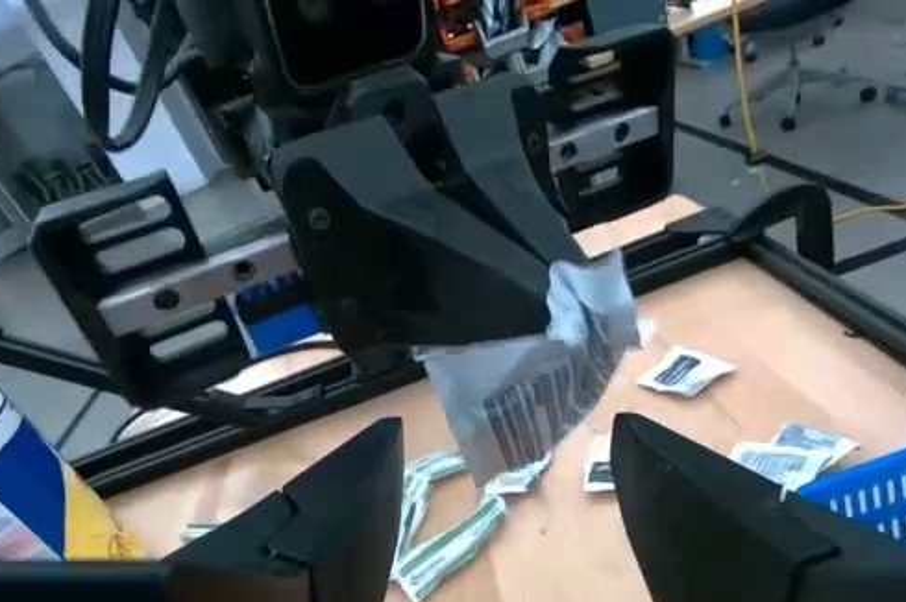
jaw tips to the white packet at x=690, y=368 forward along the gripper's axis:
32.8 cm.
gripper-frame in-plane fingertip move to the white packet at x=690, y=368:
Right: 17.6 cm, down: 12.9 cm.
